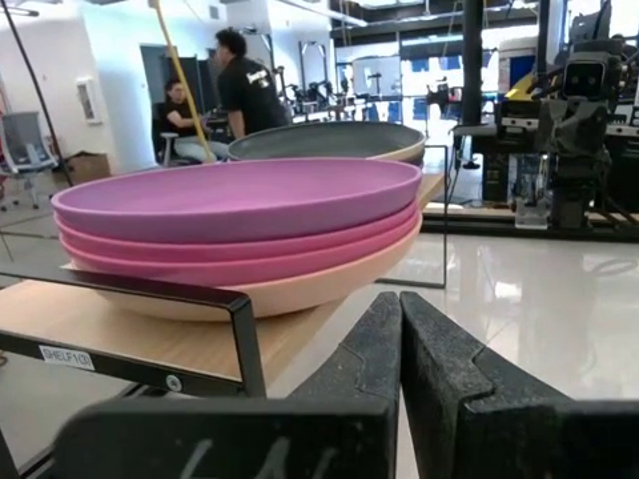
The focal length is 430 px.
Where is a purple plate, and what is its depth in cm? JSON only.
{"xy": [304, 208], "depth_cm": 16.8}
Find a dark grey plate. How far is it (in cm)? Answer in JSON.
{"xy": [336, 139], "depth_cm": 49.4}
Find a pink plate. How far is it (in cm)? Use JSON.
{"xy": [103, 246], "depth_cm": 17.0}
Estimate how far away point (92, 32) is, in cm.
517.1
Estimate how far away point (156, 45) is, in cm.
538.9
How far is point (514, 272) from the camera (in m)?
0.591
